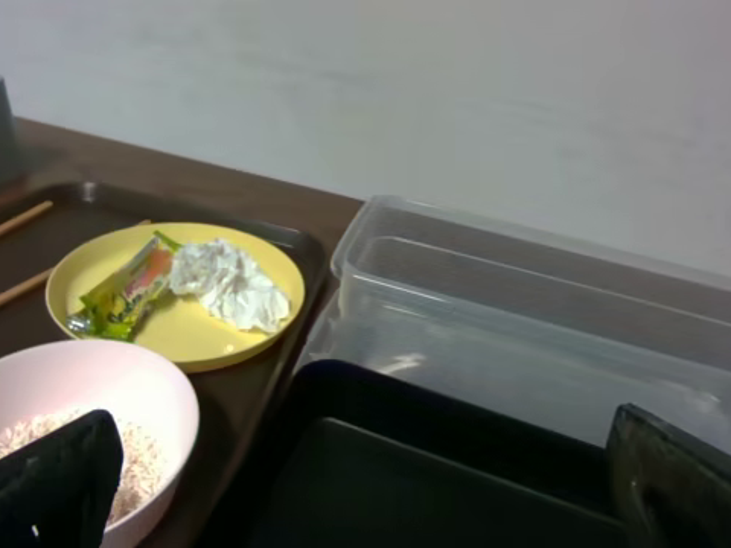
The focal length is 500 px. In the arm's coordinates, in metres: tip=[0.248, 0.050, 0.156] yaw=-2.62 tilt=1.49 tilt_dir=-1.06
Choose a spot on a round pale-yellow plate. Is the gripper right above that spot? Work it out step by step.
Round pale-yellow plate: at (183, 334)
Going straight down, the gripper lands: below the picture
Offset right in the picture ≈ -0.104 m
Offset up in the picture ≈ 0.217 m
Picture right, in the arm's axes = (cos(yaw), sin(yaw)) = (cos(-2.62), sin(-2.62)) = (-0.867, -0.498)
Picture up, in the arm's axes = (-sin(yaw), cos(yaw)) = (0.498, -0.867)
Move = offset right × picture right + offset up × picture up = -0.104 × (-0.867, -0.498) + 0.217 × (0.498, -0.867) = (0.198, -0.136) m
New position = tip + move = (0.248, 0.050) + (0.198, -0.136) = (0.446, -0.086) m
Distance to move = √(0.198² + (-0.136)²) = 0.240 m
Lined up (within 0.02 m)? 0.240 ≥ 0.02, so no
